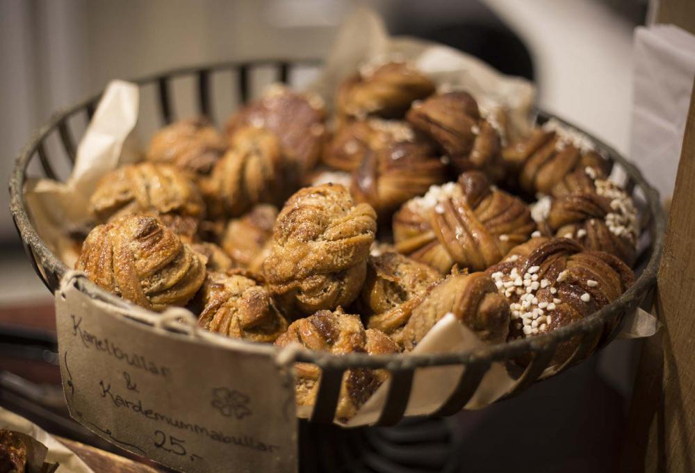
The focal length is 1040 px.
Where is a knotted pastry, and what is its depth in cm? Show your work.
Position in the image: (557, 286)
Endpoints: (500, 293), (631, 274)
Size in pixels = √((631 − 500)² + (293 − 274)²) = 132 px
Physical size ≈ 8.1 cm
Distance from the camera = focal length × physical size ÷ size in pixels = 1040 × 8.1 ÷ 132 = 63.8 cm
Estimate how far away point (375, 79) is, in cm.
85.3
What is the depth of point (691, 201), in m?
0.610
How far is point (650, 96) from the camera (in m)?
0.783
